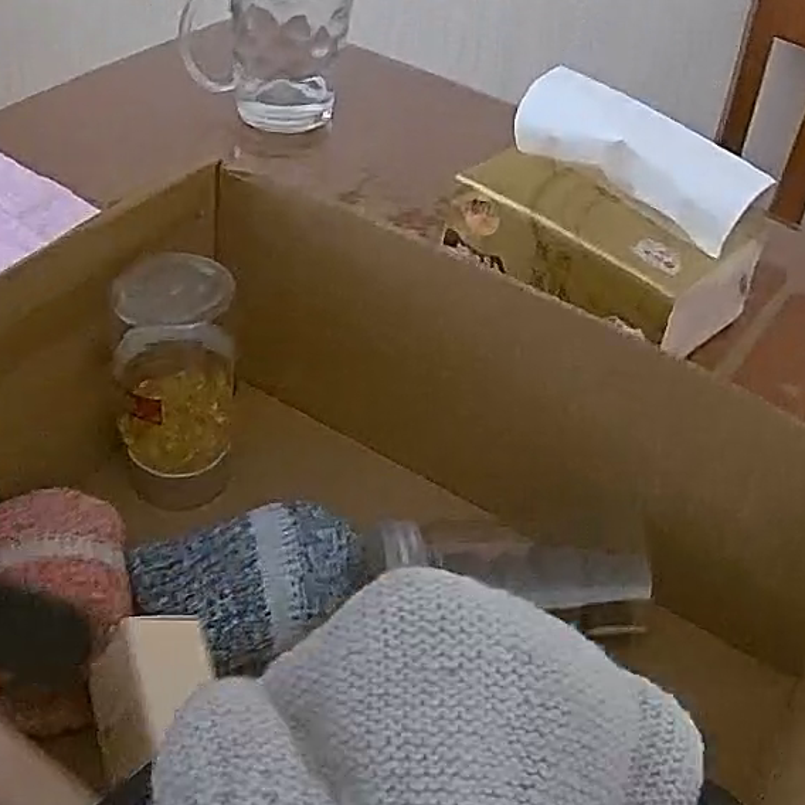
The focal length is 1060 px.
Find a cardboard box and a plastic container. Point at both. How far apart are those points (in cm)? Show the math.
Cardboard box: at (543, 224), depth ~ 47.2 cm
Plastic container: at (173, 345), depth ~ 33.6 cm
Difference in the image plane ~ 16.0 cm
Depth difference = 47.2 - 33.6 = 13.6 cm
Distance = sqrt(difference in the image plane**2 + depth difference**2) = sqrt(16.0**2 + 13.6**2) = 21.0 cm
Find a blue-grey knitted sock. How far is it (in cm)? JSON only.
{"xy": [260, 576], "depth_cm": 33.0}
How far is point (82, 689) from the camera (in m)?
0.32
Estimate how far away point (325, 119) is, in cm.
62.3
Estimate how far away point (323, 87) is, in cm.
60.3
